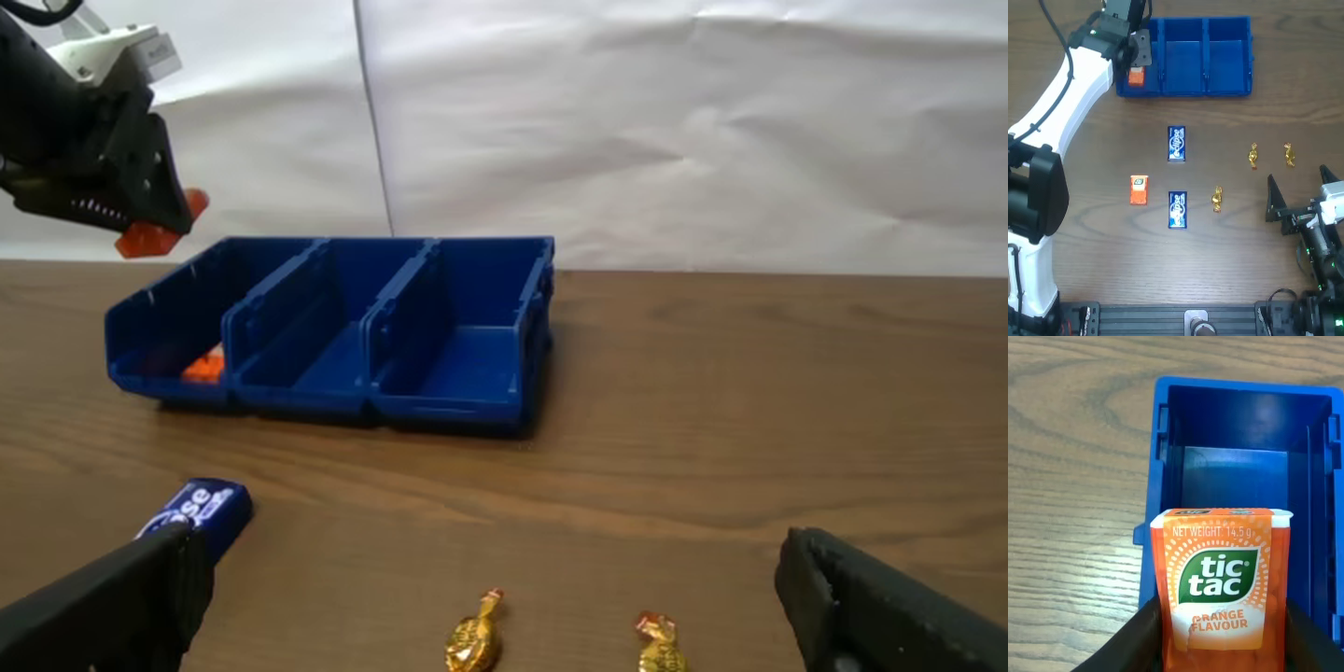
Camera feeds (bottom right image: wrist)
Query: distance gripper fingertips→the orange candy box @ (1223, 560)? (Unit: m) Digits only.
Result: 0.030
